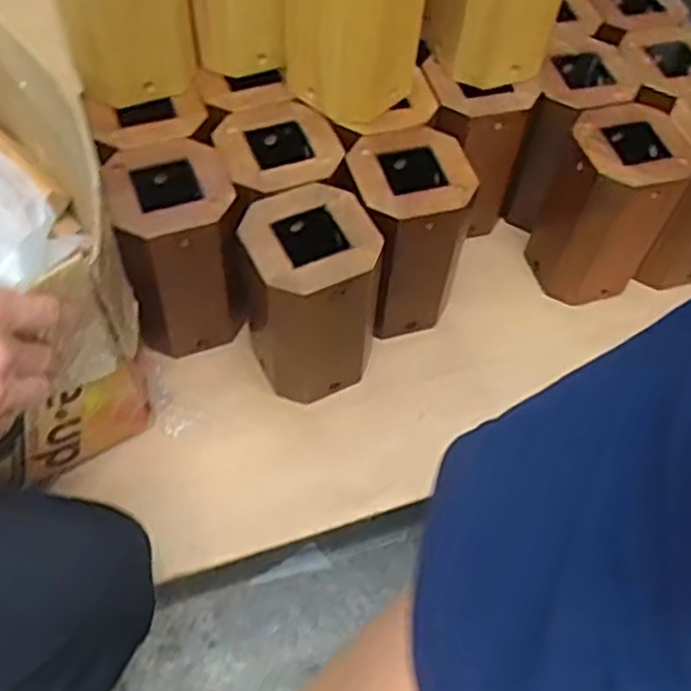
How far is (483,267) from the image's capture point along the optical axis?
0.78 metres

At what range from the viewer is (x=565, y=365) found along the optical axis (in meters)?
0.74

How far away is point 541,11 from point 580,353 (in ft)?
1.04

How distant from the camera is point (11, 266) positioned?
601 millimetres

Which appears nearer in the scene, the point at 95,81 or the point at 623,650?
the point at 623,650

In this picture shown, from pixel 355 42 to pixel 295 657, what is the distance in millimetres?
536

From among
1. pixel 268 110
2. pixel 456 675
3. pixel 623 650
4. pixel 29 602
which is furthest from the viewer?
pixel 268 110

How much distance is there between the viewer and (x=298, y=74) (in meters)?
0.67

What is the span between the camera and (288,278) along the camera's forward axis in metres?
0.55

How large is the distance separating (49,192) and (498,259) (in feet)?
1.46

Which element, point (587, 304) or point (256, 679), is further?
point (587, 304)

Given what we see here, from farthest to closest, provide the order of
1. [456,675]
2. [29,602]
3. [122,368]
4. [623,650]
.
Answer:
[122,368], [29,602], [456,675], [623,650]

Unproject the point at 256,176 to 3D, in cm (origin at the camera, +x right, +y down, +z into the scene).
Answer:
(-7.2, -13.5, 60.6)

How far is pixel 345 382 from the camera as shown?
67.6 centimetres

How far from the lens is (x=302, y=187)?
607 mm

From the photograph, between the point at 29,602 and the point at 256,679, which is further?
the point at 256,679

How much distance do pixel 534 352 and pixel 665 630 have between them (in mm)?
571

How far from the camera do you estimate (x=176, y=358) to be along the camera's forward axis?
0.71 metres

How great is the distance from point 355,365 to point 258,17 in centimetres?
30.3

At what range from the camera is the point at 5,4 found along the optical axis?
92.5 centimetres

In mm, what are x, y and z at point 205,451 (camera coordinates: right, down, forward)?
(-125, 95, 675)

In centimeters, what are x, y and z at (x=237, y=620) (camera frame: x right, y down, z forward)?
(-9.8, 25.3, 69.3)

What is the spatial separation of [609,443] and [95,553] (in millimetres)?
381
